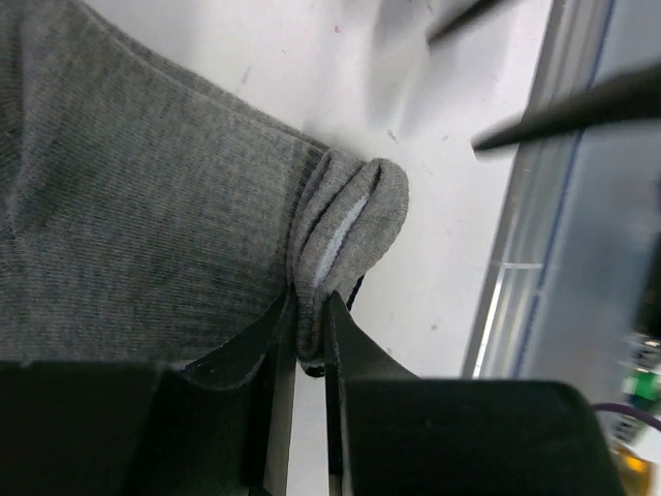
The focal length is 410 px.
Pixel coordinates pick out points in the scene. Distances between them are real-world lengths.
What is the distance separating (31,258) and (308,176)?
0.277 feet

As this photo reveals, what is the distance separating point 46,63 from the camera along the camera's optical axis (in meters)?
0.092

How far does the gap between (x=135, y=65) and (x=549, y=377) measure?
0.404 meters

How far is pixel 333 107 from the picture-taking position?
15.3 centimetres

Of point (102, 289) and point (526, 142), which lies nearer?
point (102, 289)

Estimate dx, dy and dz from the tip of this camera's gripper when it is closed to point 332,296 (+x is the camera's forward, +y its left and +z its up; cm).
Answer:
(-1.5, -0.7, 0.3)

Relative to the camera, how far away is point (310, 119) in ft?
0.484

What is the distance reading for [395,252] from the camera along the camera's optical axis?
0.195 metres

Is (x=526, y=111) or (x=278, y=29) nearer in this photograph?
(x=278, y=29)

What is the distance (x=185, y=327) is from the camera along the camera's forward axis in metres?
0.123

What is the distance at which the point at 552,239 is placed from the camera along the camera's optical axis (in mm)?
310

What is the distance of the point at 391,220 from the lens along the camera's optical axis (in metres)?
0.142

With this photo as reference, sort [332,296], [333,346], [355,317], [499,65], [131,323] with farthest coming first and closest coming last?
[499,65], [355,317], [332,296], [131,323], [333,346]

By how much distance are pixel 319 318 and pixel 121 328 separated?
0.059 meters

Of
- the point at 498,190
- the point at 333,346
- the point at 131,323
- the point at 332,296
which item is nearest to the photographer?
the point at 333,346

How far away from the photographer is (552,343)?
35.6 centimetres

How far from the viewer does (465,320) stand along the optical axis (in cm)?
25.4

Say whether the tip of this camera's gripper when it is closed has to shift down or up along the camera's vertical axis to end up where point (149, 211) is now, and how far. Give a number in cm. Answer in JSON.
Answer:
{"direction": "up", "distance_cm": 2.9}

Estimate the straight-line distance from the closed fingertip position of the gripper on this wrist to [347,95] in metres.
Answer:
0.079

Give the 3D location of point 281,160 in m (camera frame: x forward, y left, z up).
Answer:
(0.136, 0.016, 0.030)

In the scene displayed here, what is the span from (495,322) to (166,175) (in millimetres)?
241

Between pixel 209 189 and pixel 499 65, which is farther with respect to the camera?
pixel 499 65

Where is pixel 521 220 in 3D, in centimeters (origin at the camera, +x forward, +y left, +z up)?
(27.3, -13.0, 2.0)

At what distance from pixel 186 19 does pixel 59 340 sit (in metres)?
0.094

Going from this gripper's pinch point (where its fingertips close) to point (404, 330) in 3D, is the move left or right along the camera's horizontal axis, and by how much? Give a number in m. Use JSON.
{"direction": "right", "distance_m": 0.046}

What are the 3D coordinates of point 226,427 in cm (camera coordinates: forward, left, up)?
(5.1, 1.3, -2.3)

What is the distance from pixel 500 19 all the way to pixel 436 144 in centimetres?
8.2
